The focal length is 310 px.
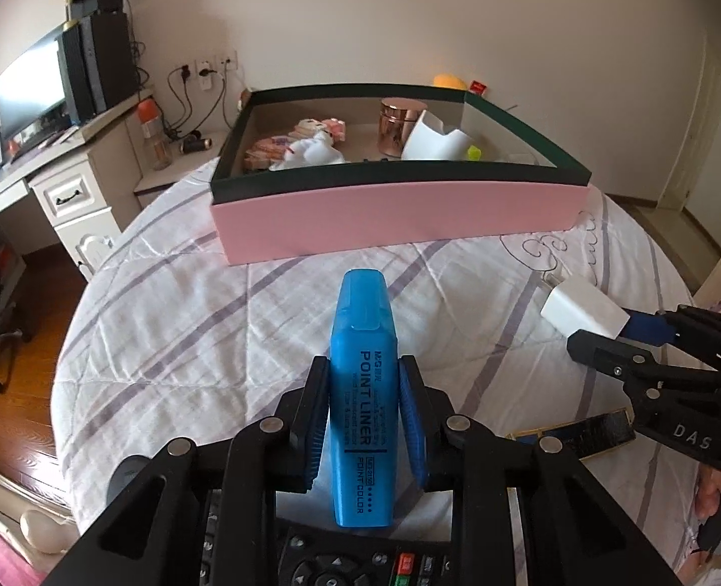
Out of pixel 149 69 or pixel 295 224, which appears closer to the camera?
pixel 295 224

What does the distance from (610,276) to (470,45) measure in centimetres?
131.3

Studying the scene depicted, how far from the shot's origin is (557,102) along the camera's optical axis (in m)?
1.168

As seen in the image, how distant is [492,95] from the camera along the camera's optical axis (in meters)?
1.136

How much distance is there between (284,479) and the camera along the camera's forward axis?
62 mm

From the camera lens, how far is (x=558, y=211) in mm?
206

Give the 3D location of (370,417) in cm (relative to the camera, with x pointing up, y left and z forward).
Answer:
(-4.1, -0.3, 9.7)

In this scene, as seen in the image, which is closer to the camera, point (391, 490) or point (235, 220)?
point (391, 490)

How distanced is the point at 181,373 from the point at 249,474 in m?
0.096

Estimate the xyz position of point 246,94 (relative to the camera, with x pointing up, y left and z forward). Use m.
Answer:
(0.740, 0.427, 0.929)

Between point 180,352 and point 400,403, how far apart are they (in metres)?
0.111

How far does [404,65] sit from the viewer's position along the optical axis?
3.277 feet

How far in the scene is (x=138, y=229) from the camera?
0.205 m

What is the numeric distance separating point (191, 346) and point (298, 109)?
296 millimetres

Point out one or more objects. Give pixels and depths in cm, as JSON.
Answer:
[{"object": "blue plastic highlighter pen", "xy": [363, 386], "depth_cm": 10.0}]

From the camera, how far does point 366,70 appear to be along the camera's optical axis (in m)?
0.997

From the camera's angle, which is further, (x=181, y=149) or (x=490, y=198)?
(x=181, y=149)

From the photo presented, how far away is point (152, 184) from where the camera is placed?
0.811 meters
